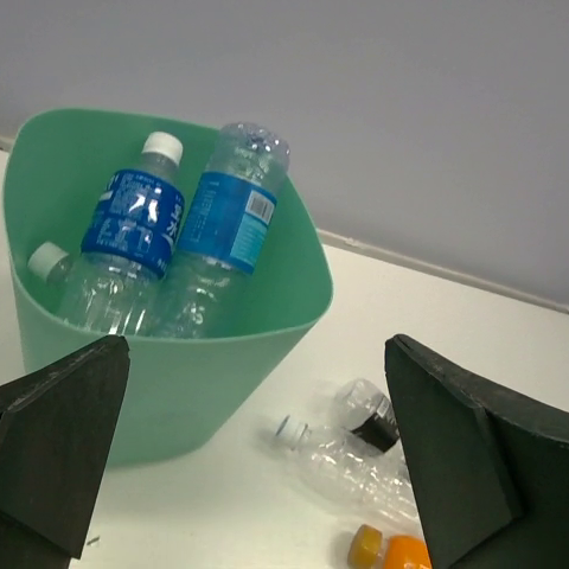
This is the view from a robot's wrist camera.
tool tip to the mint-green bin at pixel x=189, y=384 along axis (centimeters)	6.1
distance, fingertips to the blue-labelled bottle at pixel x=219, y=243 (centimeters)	19.2
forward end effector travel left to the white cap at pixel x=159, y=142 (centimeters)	23.7
